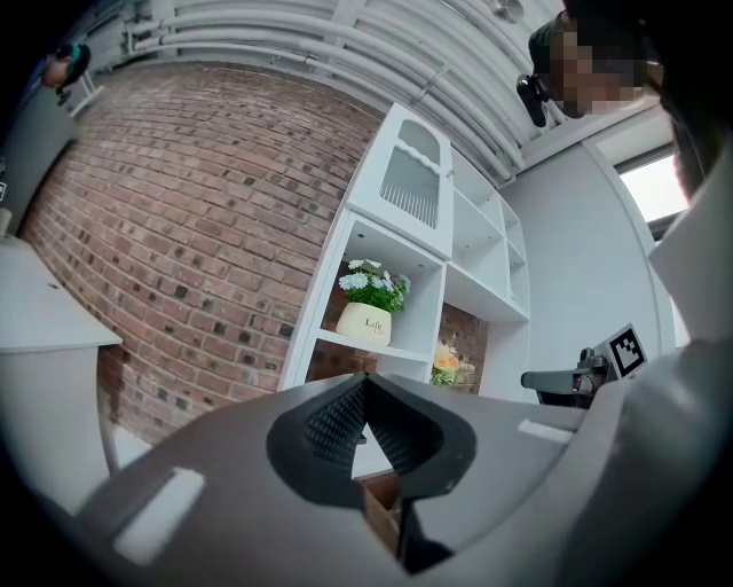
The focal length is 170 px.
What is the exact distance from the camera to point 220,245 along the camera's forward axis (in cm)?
47.2

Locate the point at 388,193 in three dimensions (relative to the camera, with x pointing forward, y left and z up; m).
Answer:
(0.380, -0.055, 0.232)

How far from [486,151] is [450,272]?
4.341 feet

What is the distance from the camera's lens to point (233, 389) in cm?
42.7

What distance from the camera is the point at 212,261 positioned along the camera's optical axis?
45.6 centimetres

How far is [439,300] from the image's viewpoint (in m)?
0.409

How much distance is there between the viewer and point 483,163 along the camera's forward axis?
110.6 centimetres

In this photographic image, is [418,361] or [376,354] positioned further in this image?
[376,354]

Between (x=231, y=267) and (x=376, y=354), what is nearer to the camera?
(x=231, y=267)

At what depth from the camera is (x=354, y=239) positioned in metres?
0.415

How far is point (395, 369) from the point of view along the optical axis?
0.448m

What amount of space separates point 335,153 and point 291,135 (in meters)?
0.233

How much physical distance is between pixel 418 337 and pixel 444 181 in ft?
1.655

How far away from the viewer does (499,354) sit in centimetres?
76.1

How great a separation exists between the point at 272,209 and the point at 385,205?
1.490 ft

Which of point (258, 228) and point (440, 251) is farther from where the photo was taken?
point (258, 228)

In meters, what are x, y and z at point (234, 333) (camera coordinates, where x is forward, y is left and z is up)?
(0.461, 0.416, -0.136)

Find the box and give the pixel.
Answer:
[384,502]
